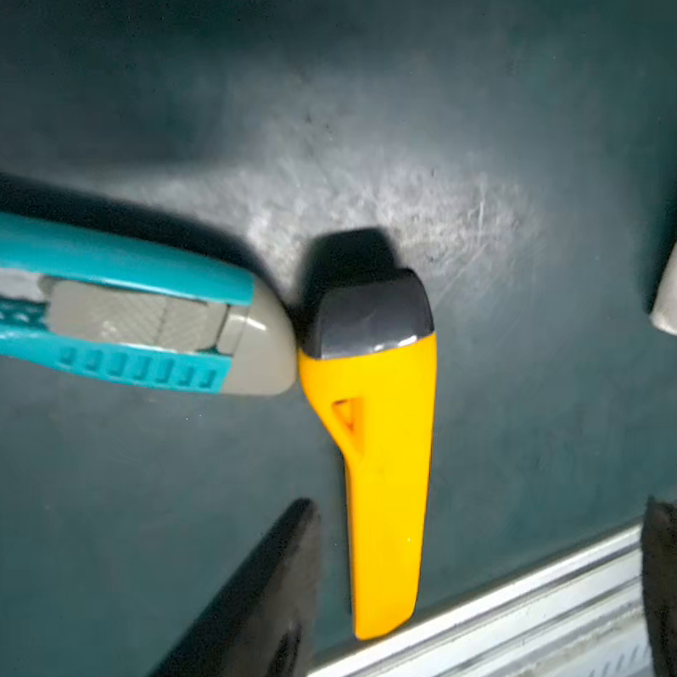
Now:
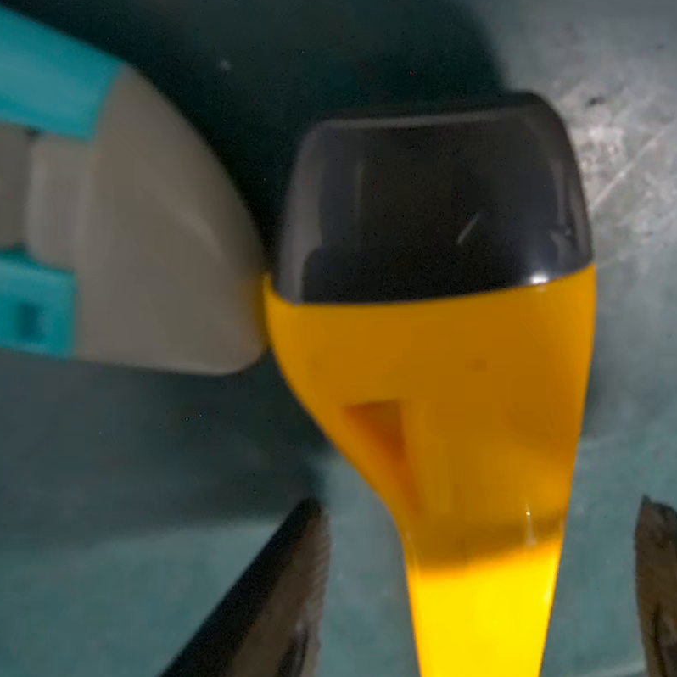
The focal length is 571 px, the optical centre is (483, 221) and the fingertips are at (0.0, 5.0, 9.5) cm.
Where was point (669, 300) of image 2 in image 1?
[475, 343]
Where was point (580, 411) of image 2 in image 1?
[434, 404]
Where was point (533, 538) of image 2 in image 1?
[415, 476]
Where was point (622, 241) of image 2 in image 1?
[449, 317]
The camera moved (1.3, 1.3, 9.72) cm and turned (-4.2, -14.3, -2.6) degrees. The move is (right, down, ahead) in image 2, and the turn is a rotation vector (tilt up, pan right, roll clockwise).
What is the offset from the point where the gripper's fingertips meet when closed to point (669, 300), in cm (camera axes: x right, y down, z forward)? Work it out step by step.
Same point in image 1: (475, 343)
Lens distortion: small
Corrected for the turn = (475, 343) rotated by (4.2, 14.3, 2.6) degrees = (614, 305)
Parallax in x = 614 - 669 = -55 px
Pixels from centre = 614 - 483 = 131 px
Depth = (focal length × move right - pixels from centre × move ahead) / parallax = (571 × 1.3 - 131 × 9.72) / (-55) = (742.3 - 1273.32) / (-55) = -531.02 / (-55) = 9.7 cm
Right of the camera = (x - centre x) × depth / focal length = (669 - 483) × 9.7 / 571 = 3.2 cm
Down from the camera = (y - centre y) × depth / focal length = (300 - 221) × 9.7 / 571 = 1.3 cm
Offset = (right, down, depth) - fingertips = (3.2, 1.3, 9.7) - (0.0, 5.0, 9.5) = (3.2, -3.7, 0.2) cm
Is that point where the fingertips would close? no
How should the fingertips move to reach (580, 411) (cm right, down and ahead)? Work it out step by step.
Same point in image 1: (434, 404)
Lens distortion: small, but non-square pixels can throw off triangulation
Estimated depth ≈ 7.7 cm
Right of the camera ≈ 1.3 cm
Down from the camera ≈ 2.4 cm
Offset = (right, down, depth) - fingertips = (1.3, 2.4, 7.7) - (0.0, 5.0, 9.5) = (1.3, -2.6, -1.8) cm
Is that point where the fingertips would close? no
